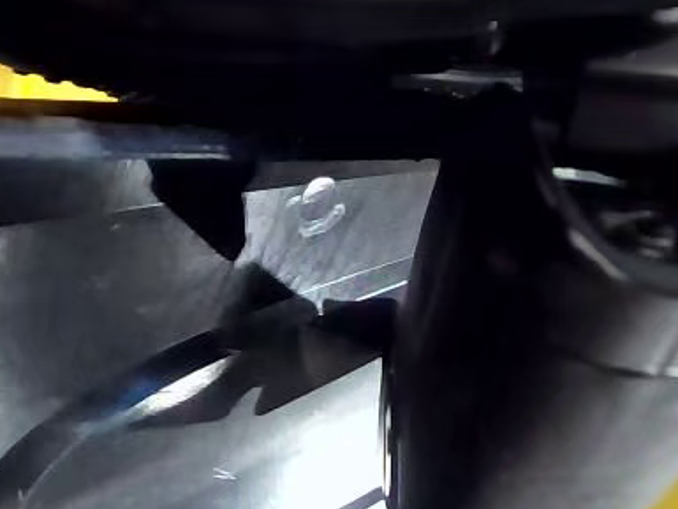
Of pixel <97, 368> and pixel <571, 217>, the camera is closer to pixel <571, 217>.
Seen from the camera, pixel <154, 187> lies at a depth of 0.07 m.
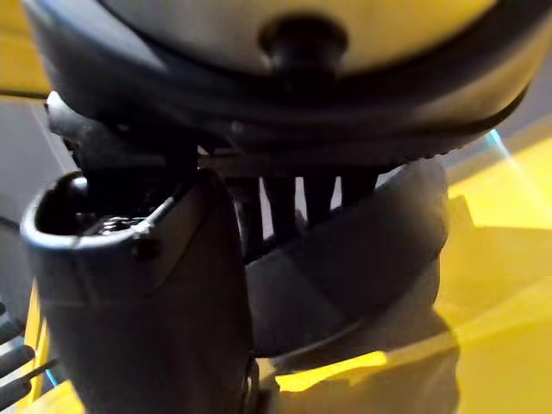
Of pixel <483, 340> and pixel <284, 313>, the camera is closer to pixel <284, 313>.
Seen from the camera, pixel <159, 219> lies at a depth of 0.04 m.
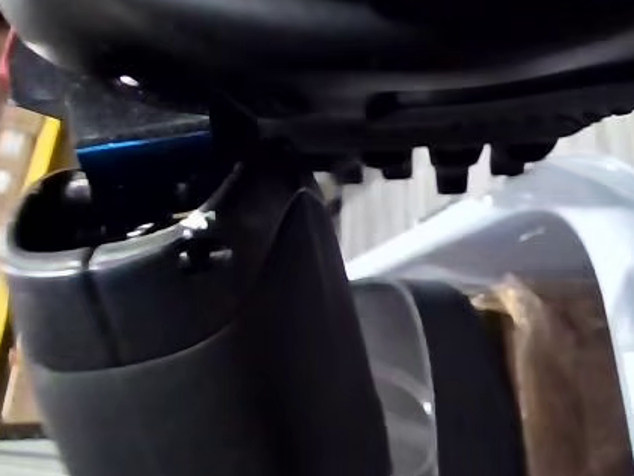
Seen from the camera, pixel <317, 201> lies at a depth of 0.07 m.
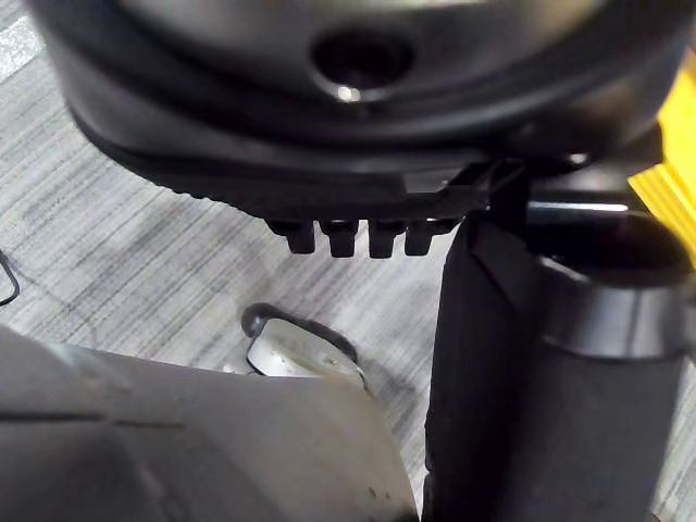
Seen from the camera, pixel <459, 353> lies at a depth of 0.06 m.
